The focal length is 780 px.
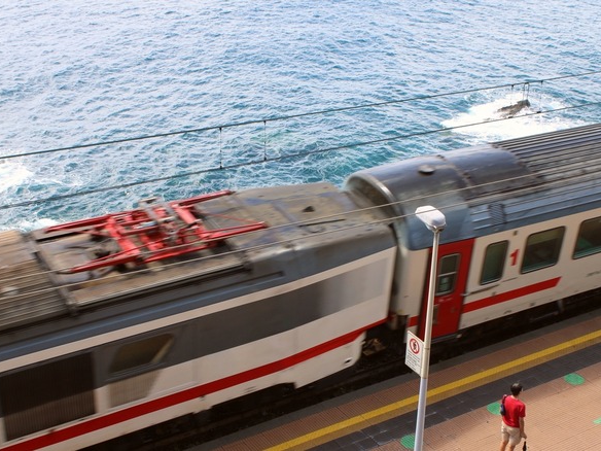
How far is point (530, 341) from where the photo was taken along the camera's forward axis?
16.6 meters

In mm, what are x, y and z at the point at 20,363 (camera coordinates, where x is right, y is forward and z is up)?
(-3892, 10966, -1923)

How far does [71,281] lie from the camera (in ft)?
38.5

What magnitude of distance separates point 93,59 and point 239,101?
41.8ft

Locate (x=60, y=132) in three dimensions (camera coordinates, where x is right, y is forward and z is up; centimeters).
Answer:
(-1271, 4170, 493)

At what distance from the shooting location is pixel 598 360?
15930mm

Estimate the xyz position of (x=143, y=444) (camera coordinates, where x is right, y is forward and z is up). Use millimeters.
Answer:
(-2678, 13409, -3736)

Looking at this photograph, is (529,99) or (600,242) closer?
(600,242)

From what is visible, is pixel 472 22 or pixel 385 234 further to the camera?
pixel 472 22

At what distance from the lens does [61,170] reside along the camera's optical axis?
38.2 metres

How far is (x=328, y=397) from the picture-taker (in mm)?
14803

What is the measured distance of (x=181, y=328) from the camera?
477 inches

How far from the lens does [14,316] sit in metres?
11.0

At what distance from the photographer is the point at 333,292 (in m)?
13.5

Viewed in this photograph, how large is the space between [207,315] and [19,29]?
170ft

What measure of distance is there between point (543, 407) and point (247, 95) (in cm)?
3430

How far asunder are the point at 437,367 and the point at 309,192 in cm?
446

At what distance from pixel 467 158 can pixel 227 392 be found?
6882 mm

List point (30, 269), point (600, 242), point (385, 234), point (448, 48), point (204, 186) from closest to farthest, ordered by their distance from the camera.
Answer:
point (30, 269) → point (385, 234) → point (600, 242) → point (204, 186) → point (448, 48)

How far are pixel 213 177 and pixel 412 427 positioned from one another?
24863 mm

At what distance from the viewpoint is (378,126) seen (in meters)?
42.8

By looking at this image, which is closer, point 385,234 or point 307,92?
point 385,234

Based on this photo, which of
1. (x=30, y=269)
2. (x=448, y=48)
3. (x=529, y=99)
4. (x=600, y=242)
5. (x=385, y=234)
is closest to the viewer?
(x=30, y=269)
